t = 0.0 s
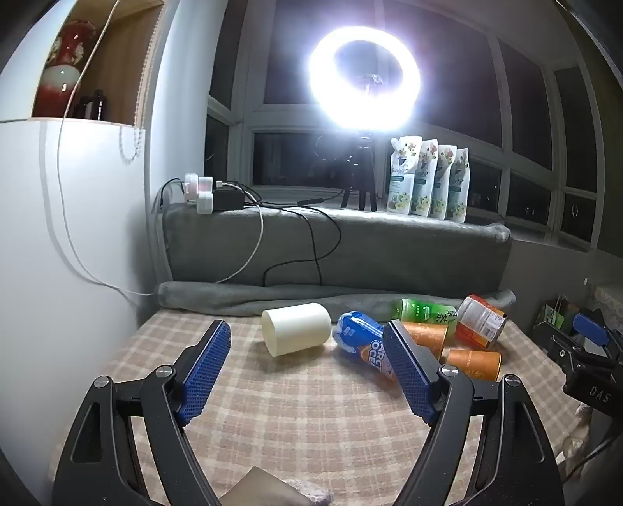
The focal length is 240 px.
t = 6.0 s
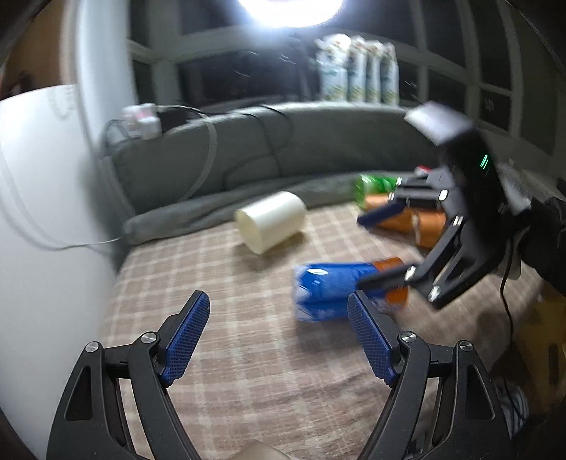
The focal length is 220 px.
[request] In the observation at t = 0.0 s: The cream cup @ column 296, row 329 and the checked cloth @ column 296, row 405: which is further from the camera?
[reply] the cream cup
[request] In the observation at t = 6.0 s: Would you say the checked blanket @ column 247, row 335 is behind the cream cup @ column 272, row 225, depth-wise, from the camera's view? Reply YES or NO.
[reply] NO
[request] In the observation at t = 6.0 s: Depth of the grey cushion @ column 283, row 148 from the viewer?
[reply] 41.5 cm
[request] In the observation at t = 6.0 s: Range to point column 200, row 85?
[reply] 90.8 cm
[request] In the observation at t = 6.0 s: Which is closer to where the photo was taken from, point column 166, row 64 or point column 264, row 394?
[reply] point column 264, row 394
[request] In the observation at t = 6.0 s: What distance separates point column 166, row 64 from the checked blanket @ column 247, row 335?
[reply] 120.9 cm
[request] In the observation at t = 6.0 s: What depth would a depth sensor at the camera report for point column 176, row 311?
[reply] 26.7 cm
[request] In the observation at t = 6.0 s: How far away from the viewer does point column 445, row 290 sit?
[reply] 11.2 cm
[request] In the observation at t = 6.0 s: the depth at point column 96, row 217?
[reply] 34.0 cm
